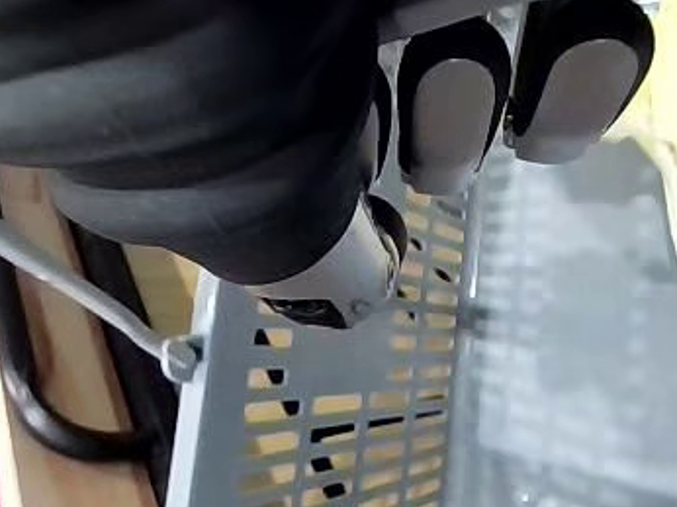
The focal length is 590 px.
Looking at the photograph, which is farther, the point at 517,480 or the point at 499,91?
the point at 517,480

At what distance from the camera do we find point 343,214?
3.41 inches

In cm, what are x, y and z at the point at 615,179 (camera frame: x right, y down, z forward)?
(13.5, -3.6, 28.9)

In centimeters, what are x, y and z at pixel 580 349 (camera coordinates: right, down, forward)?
(12.0, 4.8, 29.3)

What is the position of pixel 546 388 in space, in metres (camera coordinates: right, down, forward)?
(0.106, 0.069, 0.301)

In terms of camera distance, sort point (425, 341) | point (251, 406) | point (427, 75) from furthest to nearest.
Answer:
1. point (425, 341)
2. point (251, 406)
3. point (427, 75)

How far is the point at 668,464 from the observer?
0.266 m

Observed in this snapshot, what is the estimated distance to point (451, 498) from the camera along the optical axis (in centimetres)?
32.4

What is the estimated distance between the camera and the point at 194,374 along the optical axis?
21.3 cm

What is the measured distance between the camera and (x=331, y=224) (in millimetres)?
85

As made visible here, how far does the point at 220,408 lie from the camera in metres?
0.215

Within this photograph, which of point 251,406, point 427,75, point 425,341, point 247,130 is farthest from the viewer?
point 425,341

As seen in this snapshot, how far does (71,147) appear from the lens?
6.2 cm

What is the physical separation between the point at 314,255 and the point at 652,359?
0.243m

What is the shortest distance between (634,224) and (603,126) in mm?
198

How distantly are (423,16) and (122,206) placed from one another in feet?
0.145

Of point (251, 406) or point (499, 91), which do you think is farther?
point (251, 406)

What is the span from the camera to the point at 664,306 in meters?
0.275

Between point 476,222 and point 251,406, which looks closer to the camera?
point 251,406

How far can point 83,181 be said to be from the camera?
2.83 inches

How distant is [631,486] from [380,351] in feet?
0.430

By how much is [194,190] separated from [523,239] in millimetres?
260
